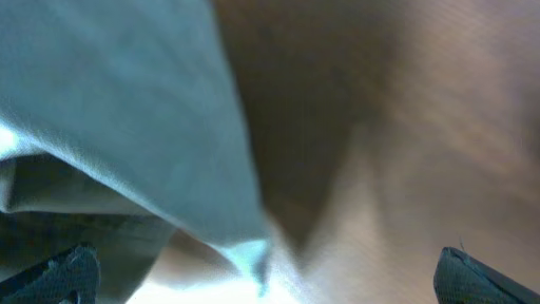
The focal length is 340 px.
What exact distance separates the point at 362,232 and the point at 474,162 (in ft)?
0.327

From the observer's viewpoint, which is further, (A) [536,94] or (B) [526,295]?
(A) [536,94]

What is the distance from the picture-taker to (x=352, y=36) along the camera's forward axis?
30.0cm

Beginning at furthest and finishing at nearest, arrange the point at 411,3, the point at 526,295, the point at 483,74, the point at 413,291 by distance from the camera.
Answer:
the point at 411,3 → the point at 483,74 → the point at 413,291 → the point at 526,295

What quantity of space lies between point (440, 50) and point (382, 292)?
0.653 ft

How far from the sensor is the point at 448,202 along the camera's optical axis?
0.838ft

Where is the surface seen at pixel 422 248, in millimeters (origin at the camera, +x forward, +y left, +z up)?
(252, -112, -71)

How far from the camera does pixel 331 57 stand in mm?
299

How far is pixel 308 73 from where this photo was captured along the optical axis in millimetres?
300

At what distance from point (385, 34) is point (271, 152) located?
14.2 centimetres

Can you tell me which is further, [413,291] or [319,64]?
[319,64]

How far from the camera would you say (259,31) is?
0.319m

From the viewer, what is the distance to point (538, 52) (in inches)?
10.55

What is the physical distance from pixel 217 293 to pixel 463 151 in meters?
0.221

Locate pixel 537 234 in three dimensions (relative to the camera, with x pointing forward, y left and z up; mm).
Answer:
(240, -188, -58)

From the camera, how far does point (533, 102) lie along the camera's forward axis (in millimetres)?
260

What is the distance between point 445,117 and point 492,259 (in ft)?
0.354

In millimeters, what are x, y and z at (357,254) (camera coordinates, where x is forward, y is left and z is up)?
(259, -66, -78)

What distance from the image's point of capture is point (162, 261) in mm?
286

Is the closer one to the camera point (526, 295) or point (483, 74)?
point (526, 295)

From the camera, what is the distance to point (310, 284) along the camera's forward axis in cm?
26.1

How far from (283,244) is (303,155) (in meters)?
0.073

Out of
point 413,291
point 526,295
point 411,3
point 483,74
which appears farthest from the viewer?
point 411,3
